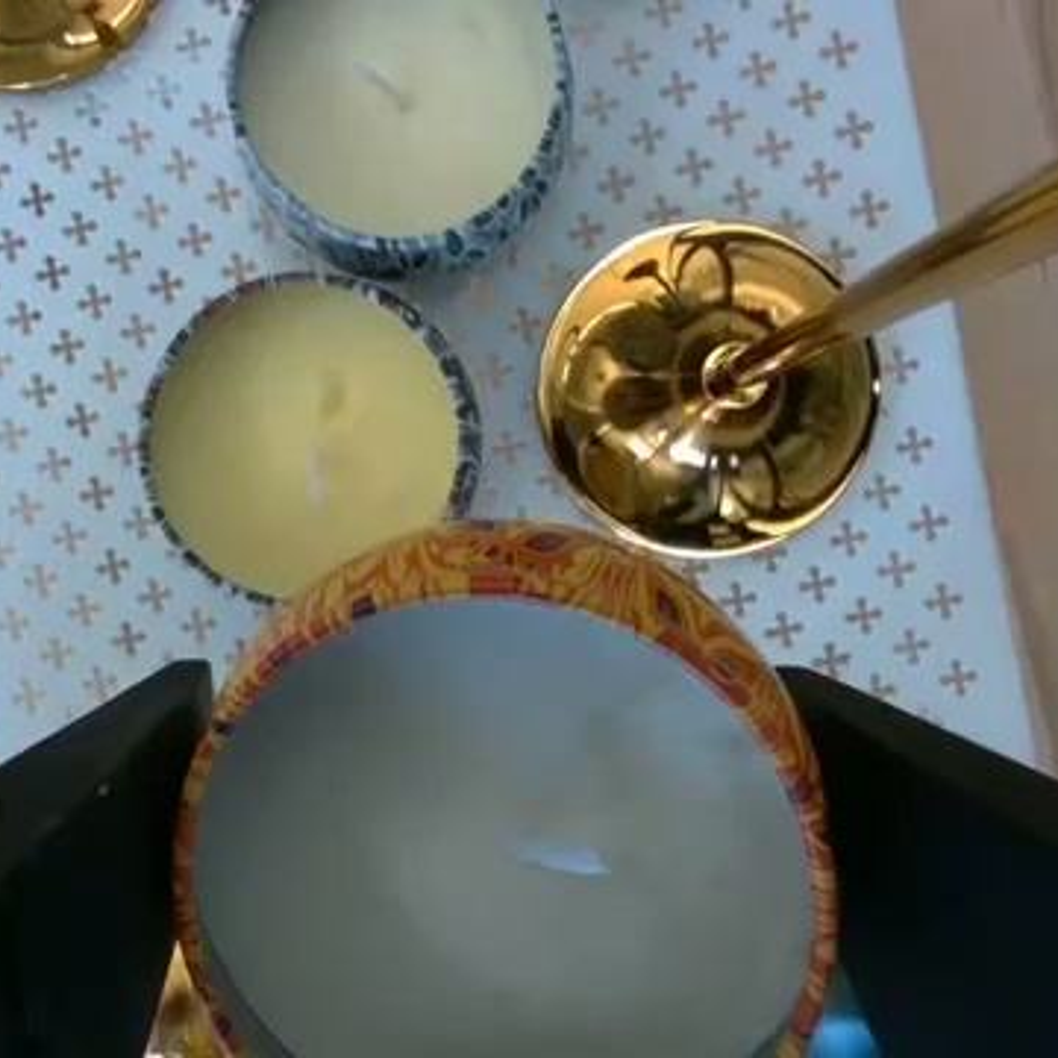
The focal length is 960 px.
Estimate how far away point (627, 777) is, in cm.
9.3
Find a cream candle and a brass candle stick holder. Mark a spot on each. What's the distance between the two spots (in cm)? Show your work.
Cream candle: pixel (312, 412), depth ~ 17.0 cm
Brass candle stick holder: pixel (709, 392), depth ~ 17.7 cm
Offset in the image plane ~ 7.3 cm
Depth offset = 17.7 - 17.0 = 0.7 cm
Straight-line distance = sqrt(offset in the image plane**2 + depth offset**2) = sqrt(7.3**2 + 0.7**2) = 7.3 cm
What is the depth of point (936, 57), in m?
0.31
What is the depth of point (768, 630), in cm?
19.7
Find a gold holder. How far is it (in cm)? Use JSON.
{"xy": [19, 45], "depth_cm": 19.6}
